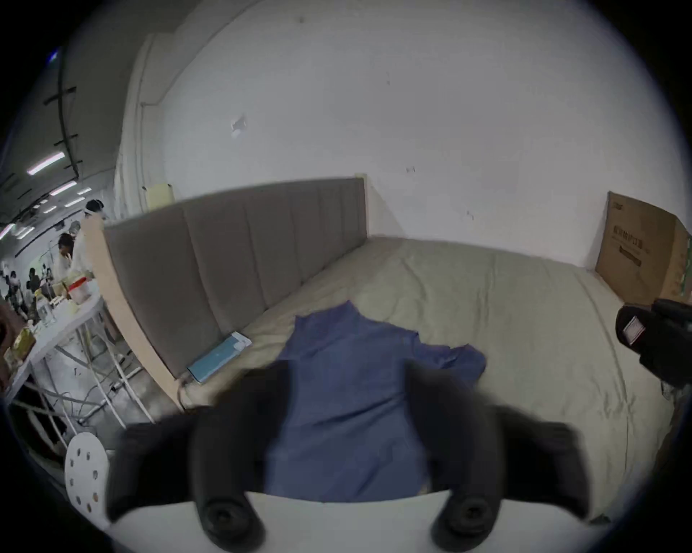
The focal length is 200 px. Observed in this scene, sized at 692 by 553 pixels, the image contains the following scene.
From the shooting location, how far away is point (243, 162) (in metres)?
1.435

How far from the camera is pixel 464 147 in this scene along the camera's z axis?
2.568 ft

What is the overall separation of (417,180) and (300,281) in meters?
0.810

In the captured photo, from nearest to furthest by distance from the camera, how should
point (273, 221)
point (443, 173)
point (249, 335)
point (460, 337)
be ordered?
point (460, 337) < point (249, 335) < point (273, 221) < point (443, 173)

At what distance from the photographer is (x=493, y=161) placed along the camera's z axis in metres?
0.738

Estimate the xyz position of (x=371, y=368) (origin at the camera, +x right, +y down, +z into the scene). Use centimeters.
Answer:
(4.8, 17.2, 36.1)

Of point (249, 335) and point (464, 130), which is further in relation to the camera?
point (464, 130)

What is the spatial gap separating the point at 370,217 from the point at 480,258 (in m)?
0.664

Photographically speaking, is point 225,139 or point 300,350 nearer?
point 300,350

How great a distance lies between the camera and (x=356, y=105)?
90.6cm

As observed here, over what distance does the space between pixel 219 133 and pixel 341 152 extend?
140.7 centimetres

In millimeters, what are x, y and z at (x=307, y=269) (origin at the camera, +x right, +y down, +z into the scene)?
(-136, -29, 705)

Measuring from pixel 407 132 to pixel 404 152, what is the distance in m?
0.115

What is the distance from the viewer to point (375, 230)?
47.73 inches

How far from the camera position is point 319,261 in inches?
30.05

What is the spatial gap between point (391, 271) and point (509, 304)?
42.3 centimetres

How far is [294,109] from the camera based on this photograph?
1.053 m

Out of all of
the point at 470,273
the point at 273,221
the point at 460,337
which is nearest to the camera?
the point at 460,337

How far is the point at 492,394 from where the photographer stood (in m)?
0.263

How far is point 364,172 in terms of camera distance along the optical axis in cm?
107.9

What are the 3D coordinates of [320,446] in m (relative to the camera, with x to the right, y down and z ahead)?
(-0.036, 0.243, 0.226)

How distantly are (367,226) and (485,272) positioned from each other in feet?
2.303

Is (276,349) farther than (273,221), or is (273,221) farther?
(273,221)
